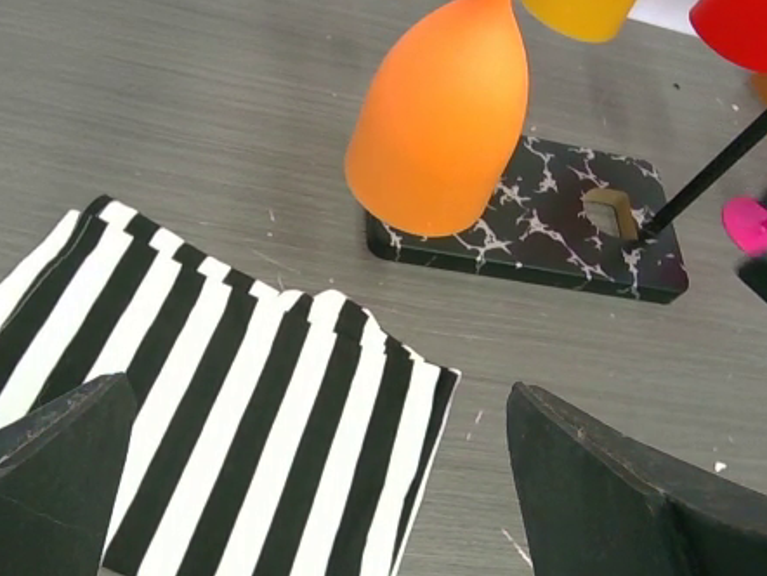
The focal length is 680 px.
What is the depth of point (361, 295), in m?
0.48
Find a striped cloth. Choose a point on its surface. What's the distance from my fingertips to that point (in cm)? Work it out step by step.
Where the fingertips would meet: pixel (318, 393), depth ≈ 14.9 cm
Striped cloth: pixel (287, 432), depth ≈ 41.1 cm
Ahead = object depth − fingertip depth = 41.1 − 14.9 = 26.2 cm
Right of the fingertips ≈ -2.3 cm
Down from the fingertips ≈ 5.4 cm
Total distance = √(ahead² + right² + down²) = √(26.2² + (-2.3)² + 5.4²) = 26.8 cm
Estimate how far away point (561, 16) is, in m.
0.47
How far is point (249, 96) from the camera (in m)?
0.55
